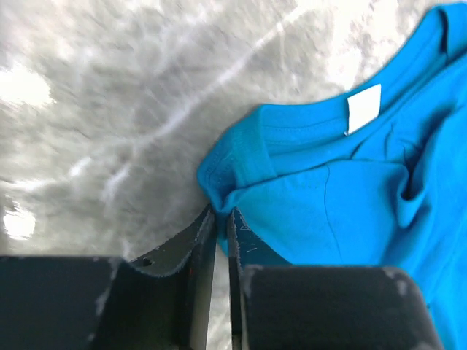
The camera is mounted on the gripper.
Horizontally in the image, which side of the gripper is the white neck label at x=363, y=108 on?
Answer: right
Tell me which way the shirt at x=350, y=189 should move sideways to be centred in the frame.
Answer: left
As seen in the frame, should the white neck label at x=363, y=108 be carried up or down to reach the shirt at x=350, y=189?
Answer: down
